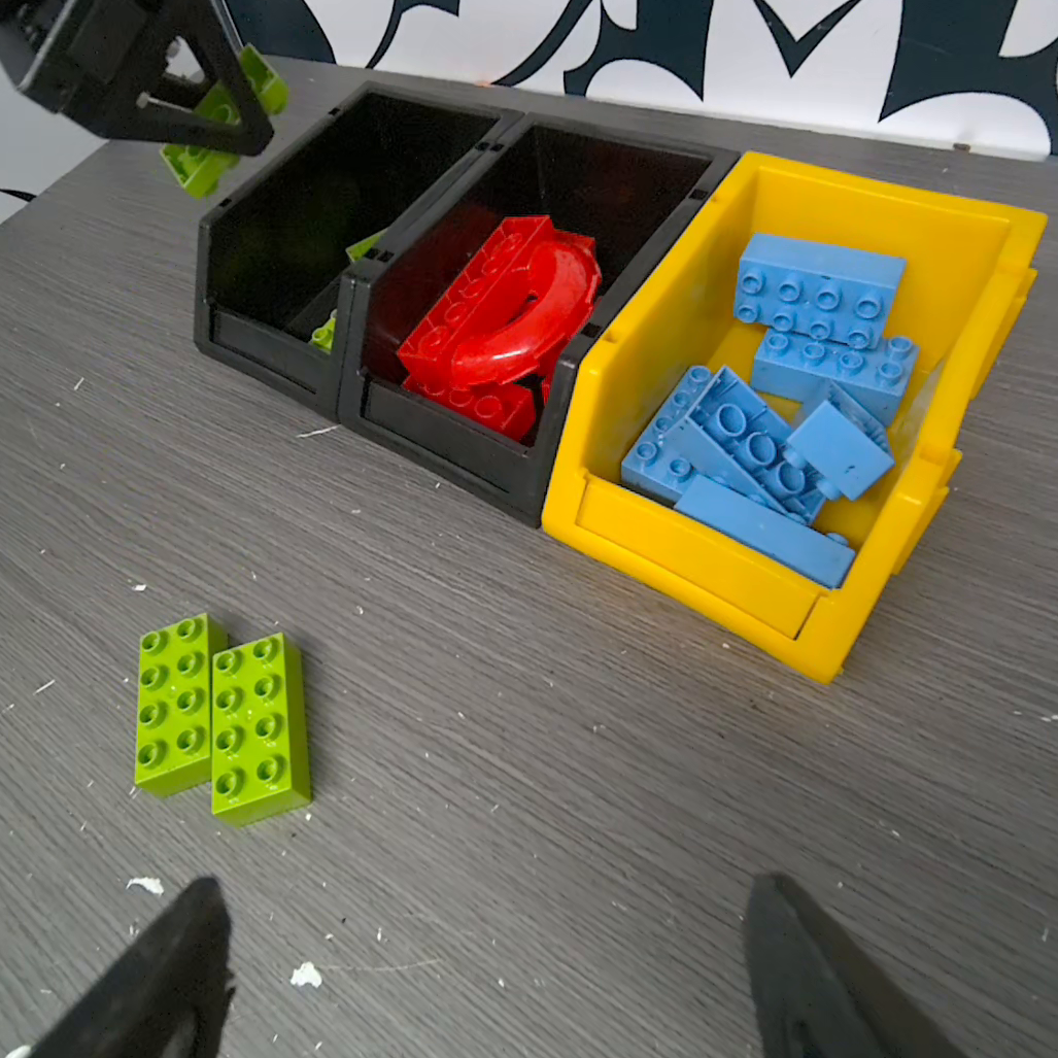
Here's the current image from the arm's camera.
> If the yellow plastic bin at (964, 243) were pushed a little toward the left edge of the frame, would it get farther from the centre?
no
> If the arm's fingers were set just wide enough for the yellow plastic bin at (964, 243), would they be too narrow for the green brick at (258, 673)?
no
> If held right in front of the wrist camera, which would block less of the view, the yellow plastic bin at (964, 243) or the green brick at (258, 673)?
the green brick
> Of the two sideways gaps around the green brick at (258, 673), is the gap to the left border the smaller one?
yes
